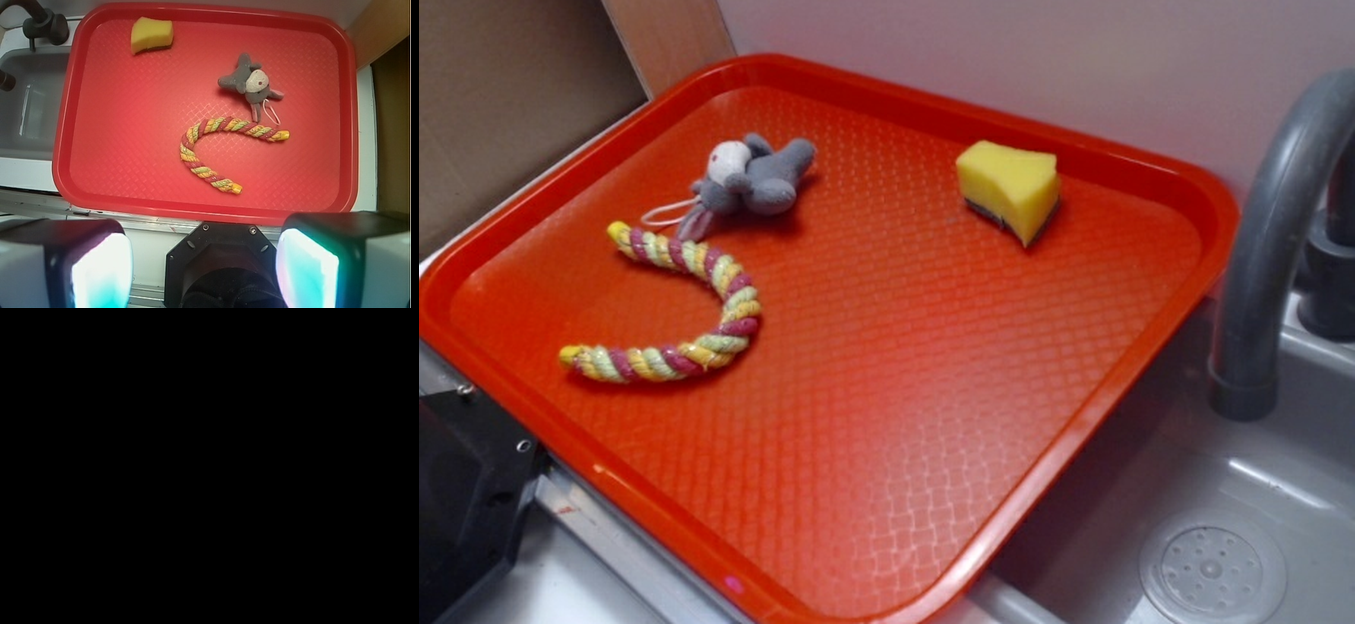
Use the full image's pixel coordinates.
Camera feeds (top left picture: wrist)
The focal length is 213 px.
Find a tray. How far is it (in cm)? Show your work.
Location: (129, 180)
Edges: (61, 101), (356, 125)
Size in pixels = sqrt((356 - 61)^2 + (125 - 101)^2) = 296 px
Physical size: about 42.2 cm
Depth = focal length * physical size / size in pixels = 213 * 42.2 / 296 = 30.4 cm
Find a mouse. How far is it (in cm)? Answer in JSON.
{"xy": [250, 84], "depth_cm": 27.2}
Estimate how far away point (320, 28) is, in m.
0.296
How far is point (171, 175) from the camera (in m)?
0.296
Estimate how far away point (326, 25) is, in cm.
29.0
